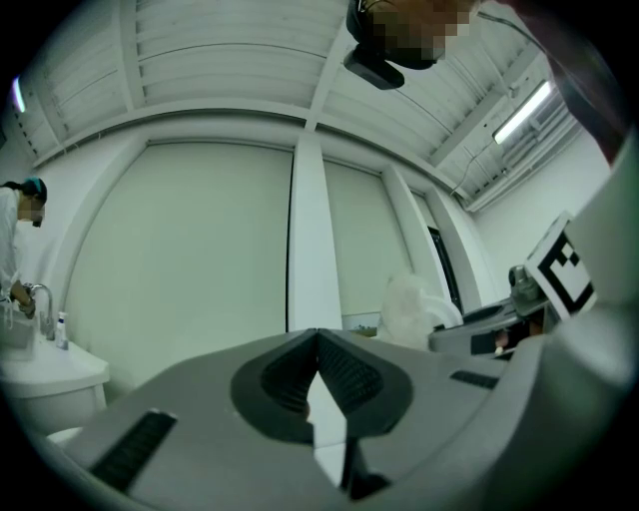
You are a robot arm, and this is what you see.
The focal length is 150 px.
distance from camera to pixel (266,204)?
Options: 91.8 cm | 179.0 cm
91.8 cm
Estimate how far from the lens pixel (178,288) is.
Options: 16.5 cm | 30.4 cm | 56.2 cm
56.2 cm
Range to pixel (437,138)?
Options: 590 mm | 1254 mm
1254 mm
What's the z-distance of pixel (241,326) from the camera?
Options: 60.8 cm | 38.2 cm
60.8 cm
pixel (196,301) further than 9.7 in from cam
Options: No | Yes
Yes
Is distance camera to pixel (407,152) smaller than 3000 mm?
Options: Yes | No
Yes
